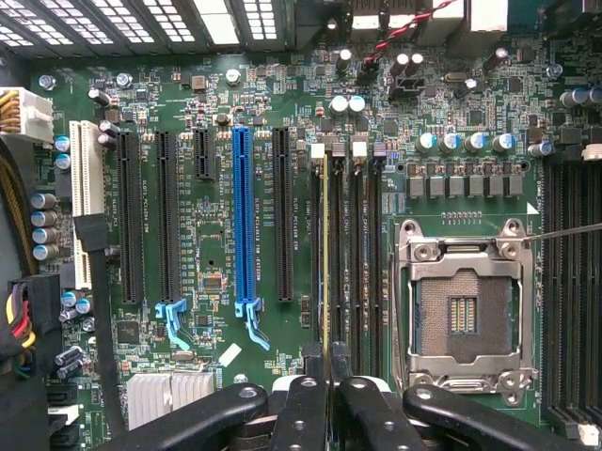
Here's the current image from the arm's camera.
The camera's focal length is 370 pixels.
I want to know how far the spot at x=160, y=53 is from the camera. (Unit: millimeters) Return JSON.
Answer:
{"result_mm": 194}
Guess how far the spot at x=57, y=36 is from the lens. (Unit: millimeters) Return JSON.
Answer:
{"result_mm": 174}
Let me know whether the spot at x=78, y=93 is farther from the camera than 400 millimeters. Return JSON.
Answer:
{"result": false}
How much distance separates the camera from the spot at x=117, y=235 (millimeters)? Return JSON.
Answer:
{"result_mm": 200}
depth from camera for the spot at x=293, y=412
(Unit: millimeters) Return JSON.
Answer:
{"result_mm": 92}
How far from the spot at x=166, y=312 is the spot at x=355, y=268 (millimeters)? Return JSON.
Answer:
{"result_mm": 99}
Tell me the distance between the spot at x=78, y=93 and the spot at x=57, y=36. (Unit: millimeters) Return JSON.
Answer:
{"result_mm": 30}
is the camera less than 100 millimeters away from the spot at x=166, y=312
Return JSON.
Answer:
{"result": false}
